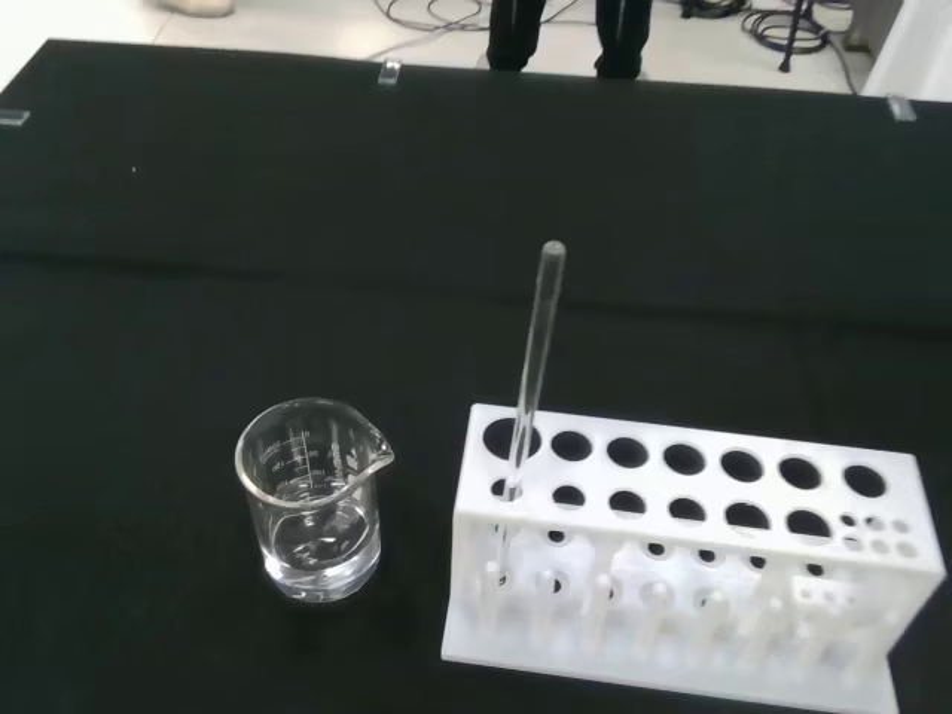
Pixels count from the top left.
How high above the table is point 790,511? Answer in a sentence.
It's 0.087 m up.
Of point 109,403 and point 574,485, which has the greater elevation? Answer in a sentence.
Point 574,485 is higher.
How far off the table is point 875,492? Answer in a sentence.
It's 0.077 m up.
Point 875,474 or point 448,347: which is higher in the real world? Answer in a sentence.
Point 875,474 is higher.
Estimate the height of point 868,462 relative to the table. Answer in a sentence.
It's 0.087 m up.
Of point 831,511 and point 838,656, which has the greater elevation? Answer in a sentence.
Point 831,511 is higher.
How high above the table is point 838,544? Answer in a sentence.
Its height is 0.086 m.
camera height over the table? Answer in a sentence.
The camera is at 0.445 m.
